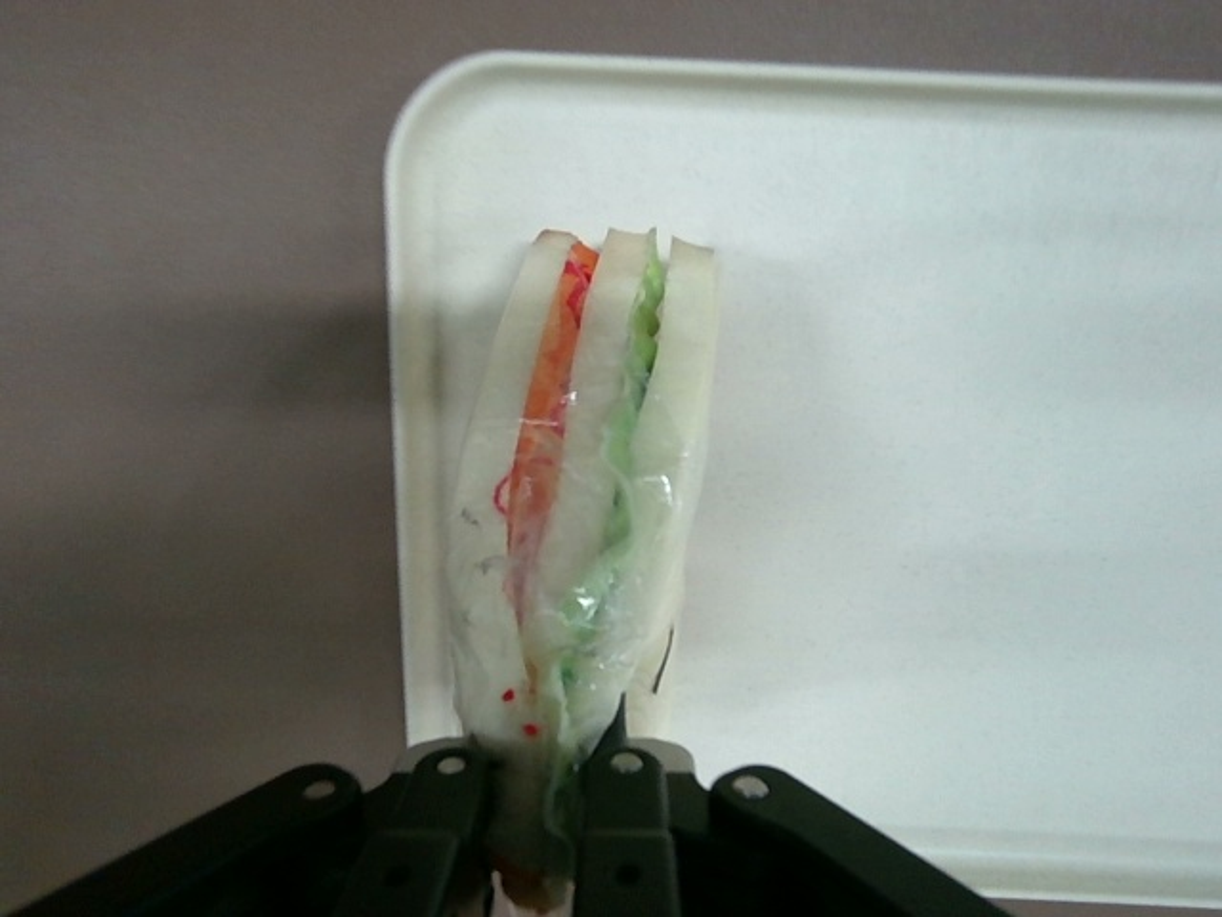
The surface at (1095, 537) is 0 mm above the table.
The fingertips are 85 mm off the table.
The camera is 228 mm above the table.
